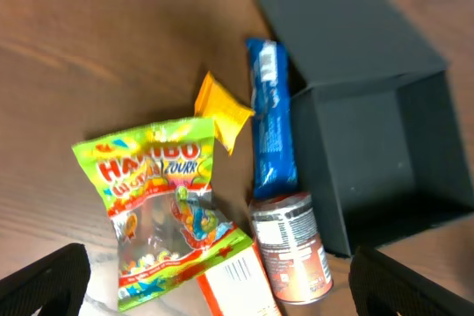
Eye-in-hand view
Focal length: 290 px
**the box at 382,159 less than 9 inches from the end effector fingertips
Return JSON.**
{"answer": false}

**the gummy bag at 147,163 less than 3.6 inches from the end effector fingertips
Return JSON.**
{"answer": false}

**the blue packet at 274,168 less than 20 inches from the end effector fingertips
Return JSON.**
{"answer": true}

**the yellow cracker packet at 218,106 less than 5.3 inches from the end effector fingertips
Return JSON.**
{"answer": false}

